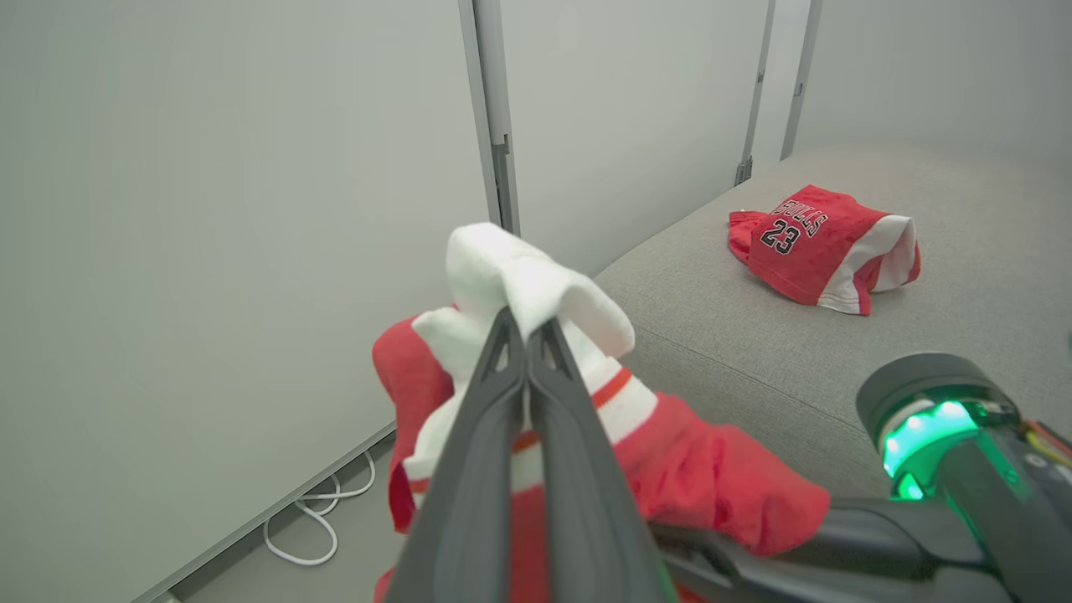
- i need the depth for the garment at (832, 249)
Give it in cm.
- Around 40.7 cm.
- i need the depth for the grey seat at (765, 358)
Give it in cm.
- Around 40.8 cm.
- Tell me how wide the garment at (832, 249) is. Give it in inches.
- roughly 4.9 in
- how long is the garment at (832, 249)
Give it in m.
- Maybe 0.234 m.
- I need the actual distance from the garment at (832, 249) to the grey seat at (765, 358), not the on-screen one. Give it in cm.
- The distance is about 13.0 cm.
